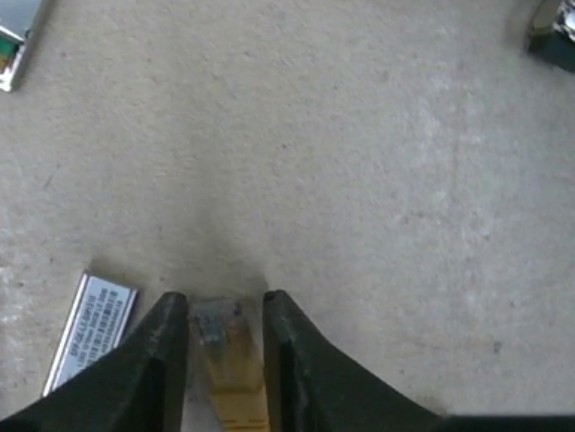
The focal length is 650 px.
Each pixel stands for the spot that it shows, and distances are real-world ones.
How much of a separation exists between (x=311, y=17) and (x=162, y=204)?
0.052 m

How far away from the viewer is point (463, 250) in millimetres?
158

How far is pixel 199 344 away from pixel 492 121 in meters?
0.084

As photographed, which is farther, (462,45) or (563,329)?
(563,329)

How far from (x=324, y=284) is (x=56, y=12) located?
0.277 ft

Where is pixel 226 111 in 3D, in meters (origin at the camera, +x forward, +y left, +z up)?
(0.141, 0.014, 0.023)

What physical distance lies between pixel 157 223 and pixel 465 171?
71 mm

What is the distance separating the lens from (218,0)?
5.34 inches

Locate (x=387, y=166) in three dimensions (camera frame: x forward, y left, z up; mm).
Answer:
(150, -22, 11)

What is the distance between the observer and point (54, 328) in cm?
14.8

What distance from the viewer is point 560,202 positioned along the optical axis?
0.159 meters

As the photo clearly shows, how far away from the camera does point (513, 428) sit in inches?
1.42

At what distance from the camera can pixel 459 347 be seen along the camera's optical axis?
6.47 inches

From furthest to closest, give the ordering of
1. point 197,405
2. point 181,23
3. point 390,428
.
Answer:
point 197,405, point 181,23, point 390,428

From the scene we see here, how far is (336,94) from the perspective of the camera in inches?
5.69

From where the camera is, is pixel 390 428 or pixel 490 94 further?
pixel 490 94

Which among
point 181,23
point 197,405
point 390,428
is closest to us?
point 390,428

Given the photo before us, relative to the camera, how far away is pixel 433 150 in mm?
151

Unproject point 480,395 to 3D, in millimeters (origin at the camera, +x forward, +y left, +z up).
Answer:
(169, -49, -46)

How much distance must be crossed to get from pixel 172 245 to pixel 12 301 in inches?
1.55

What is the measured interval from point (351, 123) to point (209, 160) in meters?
0.033

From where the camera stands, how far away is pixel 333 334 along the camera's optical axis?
0.519 feet

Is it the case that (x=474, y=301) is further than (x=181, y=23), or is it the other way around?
(x=474, y=301)
